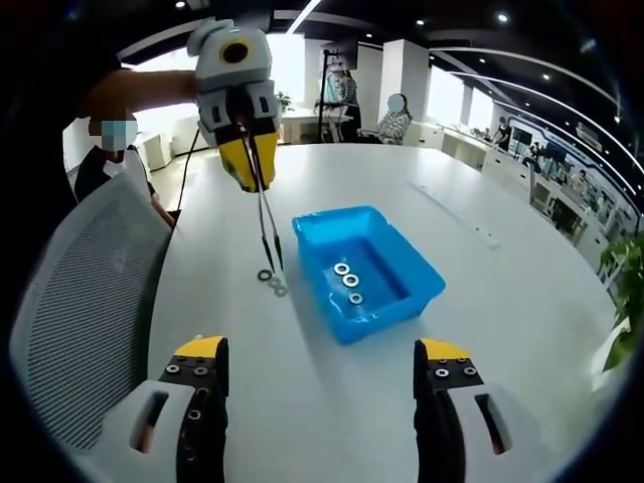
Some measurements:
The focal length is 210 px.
The distance between the camera and the container at (403, 264) comes out to 252 mm.
The camera is separated from point (444, 205) by 448 mm.
Point (303, 345) sits 193 mm from the camera.
Given point (392, 352) and the loose washers at (270, 283), the farther one from the lens is the loose washers at (270, 283).
From the lens, point (493, 290) is about 248 mm away.
